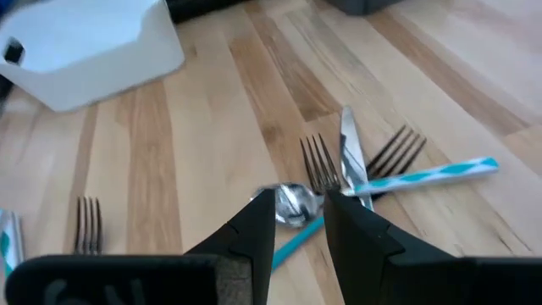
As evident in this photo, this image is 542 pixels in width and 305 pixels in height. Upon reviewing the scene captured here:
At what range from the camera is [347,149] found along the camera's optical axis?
9.27 inches

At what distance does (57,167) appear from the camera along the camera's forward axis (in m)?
0.289

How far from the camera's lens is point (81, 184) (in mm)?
268

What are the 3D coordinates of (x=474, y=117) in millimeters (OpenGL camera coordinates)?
(172, 31, -235)

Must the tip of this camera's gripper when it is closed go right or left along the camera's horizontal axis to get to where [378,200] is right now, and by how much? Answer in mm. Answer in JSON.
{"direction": "right", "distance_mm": 67}

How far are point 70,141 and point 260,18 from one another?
298mm

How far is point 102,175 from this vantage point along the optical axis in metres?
0.270

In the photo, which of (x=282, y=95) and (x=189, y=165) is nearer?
(x=189, y=165)

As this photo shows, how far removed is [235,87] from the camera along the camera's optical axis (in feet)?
1.042

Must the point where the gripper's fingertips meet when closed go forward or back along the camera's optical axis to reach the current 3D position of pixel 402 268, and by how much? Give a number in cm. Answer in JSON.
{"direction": "back", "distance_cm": 5.6}

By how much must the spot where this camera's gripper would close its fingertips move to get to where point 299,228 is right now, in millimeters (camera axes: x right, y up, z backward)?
(7, -37, -93)

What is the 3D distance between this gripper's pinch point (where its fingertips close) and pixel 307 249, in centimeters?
9.8

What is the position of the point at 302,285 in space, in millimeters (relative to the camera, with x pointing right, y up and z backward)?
(18, -87, -180)

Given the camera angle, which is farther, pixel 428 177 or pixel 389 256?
pixel 428 177

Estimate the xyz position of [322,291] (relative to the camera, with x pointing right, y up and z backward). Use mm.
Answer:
(30, -89, -176)

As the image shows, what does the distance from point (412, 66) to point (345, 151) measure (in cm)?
13.3

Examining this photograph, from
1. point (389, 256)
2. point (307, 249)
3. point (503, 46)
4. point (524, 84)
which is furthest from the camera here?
point (503, 46)

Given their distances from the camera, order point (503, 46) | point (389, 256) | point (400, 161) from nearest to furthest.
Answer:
point (389, 256)
point (400, 161)
point (503, 46)

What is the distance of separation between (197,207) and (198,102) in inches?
5.27

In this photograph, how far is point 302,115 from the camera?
10.70 inches

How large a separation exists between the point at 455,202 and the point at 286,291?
0.134 metres

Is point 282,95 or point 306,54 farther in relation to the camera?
point 306,54

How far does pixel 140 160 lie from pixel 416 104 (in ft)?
0.896

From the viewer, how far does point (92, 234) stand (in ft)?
0.757

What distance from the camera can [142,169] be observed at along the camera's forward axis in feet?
0.871

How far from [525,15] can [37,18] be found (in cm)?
59.9

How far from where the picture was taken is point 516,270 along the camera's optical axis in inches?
1.36
